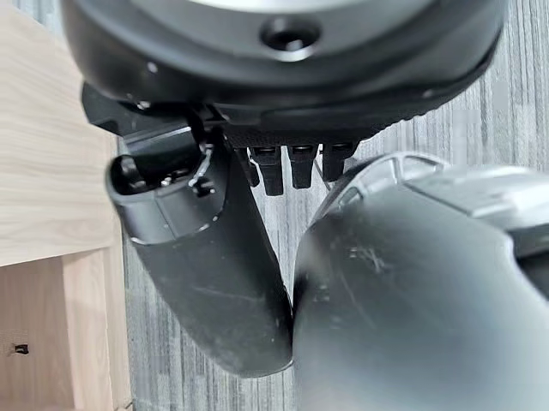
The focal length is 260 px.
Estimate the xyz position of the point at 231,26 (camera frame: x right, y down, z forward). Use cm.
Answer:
(-0.9, -3.9, 5.4)

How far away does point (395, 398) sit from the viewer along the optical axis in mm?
67

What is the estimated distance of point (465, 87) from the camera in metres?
0.062

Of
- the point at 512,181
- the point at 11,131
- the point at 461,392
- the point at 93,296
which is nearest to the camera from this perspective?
the point at 461,392

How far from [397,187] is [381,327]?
0.051 metres

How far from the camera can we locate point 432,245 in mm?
78

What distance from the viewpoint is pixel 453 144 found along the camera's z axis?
62.8 cm

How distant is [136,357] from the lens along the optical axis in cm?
77.9

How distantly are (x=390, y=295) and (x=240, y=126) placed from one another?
0.066 metres

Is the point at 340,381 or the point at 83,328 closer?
the point at 340,381

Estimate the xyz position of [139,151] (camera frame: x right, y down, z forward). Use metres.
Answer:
(-0.036, -0.017, 0.069)

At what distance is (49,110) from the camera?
0.551 meters

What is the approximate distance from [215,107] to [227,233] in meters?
0.034

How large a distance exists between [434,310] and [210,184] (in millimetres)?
72

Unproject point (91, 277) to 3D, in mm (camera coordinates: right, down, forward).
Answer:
(-486, 171, 689)

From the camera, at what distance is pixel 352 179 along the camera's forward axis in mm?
98

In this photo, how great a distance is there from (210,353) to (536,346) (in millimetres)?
92

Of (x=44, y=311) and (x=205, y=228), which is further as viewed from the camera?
(x=44, y=311)

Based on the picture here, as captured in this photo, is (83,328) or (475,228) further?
(83,328)

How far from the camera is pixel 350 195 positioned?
92 millimetres

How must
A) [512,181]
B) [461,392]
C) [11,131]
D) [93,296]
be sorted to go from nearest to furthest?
[461,392], [512,181], [11,131], [93,296]

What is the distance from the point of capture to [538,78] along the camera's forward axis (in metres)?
0.599
